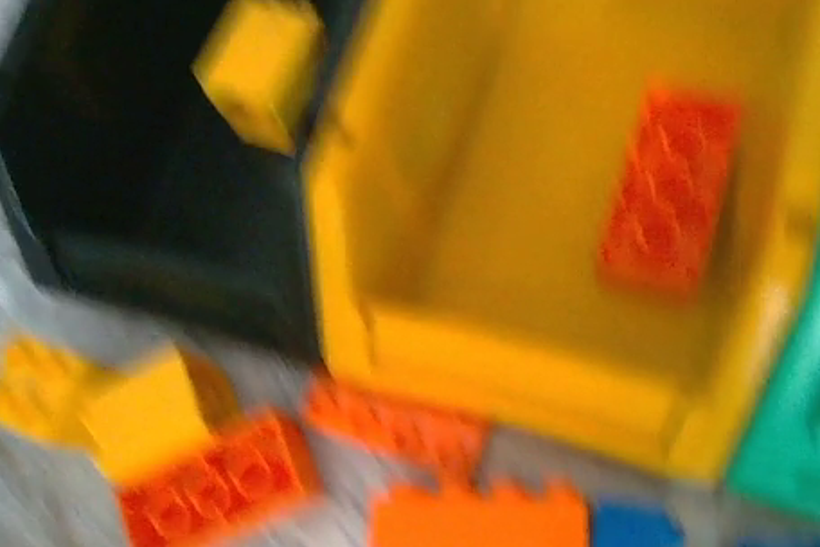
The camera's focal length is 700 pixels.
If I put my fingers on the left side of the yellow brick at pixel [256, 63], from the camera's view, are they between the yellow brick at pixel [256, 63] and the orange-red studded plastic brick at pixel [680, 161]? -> No.
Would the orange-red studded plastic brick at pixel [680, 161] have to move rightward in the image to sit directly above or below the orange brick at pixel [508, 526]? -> No.
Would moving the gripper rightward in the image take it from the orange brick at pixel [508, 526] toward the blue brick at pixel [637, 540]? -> Yes.
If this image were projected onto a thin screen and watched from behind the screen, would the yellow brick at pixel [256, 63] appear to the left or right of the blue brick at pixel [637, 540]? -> Right.
